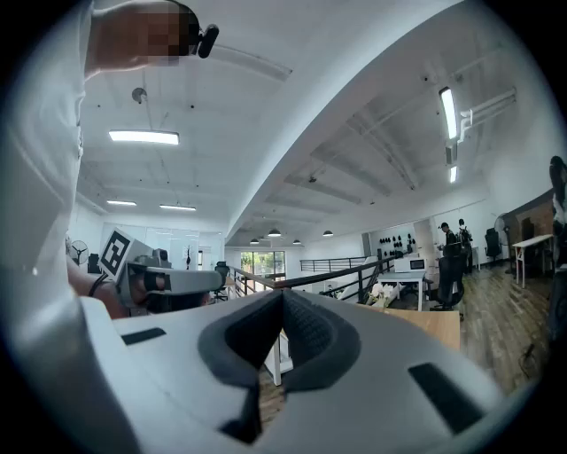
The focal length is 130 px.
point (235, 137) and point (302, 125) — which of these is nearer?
point (302, 125)

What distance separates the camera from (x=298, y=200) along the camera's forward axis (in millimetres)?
5533

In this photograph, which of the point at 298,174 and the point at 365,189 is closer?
the point at 298,174

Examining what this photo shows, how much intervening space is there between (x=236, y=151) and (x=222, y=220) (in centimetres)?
318.3

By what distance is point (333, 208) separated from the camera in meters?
6.57

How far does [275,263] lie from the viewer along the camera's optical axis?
7.25 metres

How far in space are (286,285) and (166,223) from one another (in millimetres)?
5508

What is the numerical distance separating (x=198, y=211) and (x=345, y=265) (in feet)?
23.90

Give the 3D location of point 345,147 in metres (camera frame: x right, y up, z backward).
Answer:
(1.423, 1.773, -2.664)

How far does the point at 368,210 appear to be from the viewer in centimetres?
595.4

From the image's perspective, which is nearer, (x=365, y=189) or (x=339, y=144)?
(x=339, y=144)

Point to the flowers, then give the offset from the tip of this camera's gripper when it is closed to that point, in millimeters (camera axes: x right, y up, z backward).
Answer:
(380,293), offset (555, -341, -506)

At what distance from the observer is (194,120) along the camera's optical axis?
1.80m

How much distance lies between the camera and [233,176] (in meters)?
3.67

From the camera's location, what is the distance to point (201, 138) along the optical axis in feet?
7.40

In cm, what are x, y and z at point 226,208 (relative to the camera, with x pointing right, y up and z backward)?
(-240.3, 66.4, -529.5)

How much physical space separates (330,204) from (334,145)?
3.61m

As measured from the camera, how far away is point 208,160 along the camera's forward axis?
2.93 m
